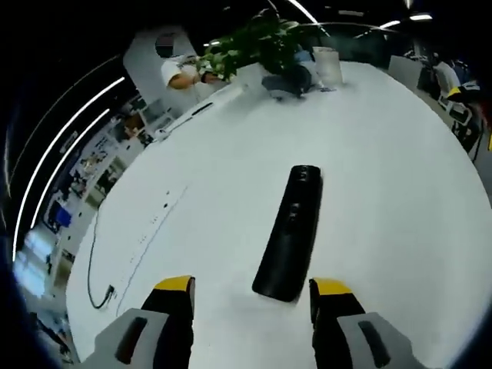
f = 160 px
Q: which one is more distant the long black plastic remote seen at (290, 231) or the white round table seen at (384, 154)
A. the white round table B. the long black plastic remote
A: A
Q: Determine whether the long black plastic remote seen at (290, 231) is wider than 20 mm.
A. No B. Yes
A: B
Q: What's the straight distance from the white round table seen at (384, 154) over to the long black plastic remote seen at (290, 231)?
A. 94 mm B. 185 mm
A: B
